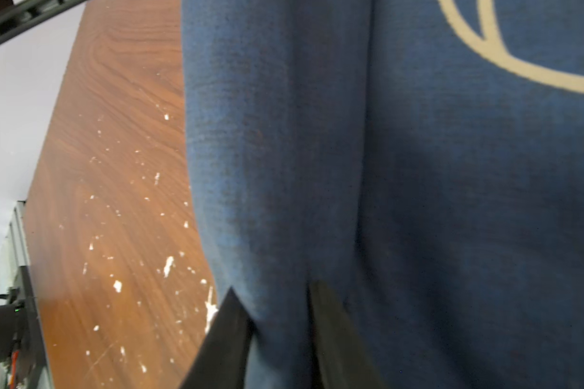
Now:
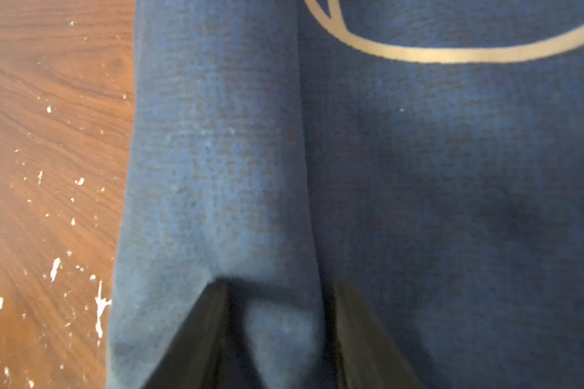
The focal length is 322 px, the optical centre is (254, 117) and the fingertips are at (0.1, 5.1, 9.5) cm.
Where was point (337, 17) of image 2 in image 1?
[494, 39]
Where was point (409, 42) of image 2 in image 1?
out of view
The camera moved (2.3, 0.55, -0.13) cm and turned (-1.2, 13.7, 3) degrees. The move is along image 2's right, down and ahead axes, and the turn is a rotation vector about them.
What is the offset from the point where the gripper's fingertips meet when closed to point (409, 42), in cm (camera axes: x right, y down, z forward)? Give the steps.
In image 1: out of view, so can't triangulate
Depth ~ 11.1 cm
Right of the camera ~ 5.3 cm
Down from the camera ~ -2.4 cm
Offset = (right, down, depth) - fingertips = (5.3, -2.4, 11.1) - (0.1, 5.1, 9.5) = (5.2, -7.5, 1.6) cm
Between the fingers? no
